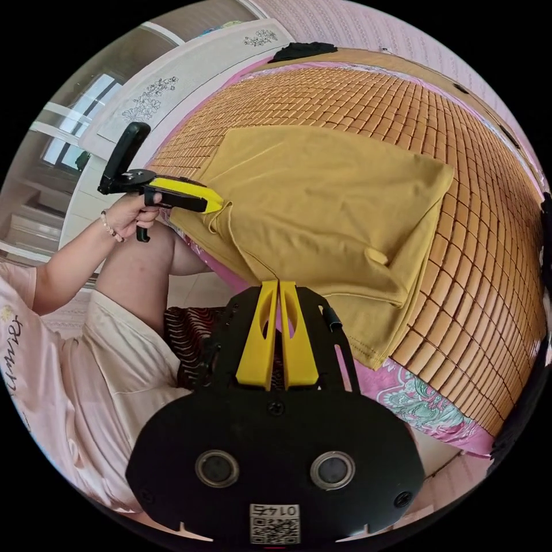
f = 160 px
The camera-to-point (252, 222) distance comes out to 24.6 centimeters.
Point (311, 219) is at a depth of 21.2 centimeters.
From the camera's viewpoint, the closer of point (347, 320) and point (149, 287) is point (347, 320).
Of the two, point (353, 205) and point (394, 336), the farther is point (353, 205).
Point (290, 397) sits 4.7 centimeters from the camera.
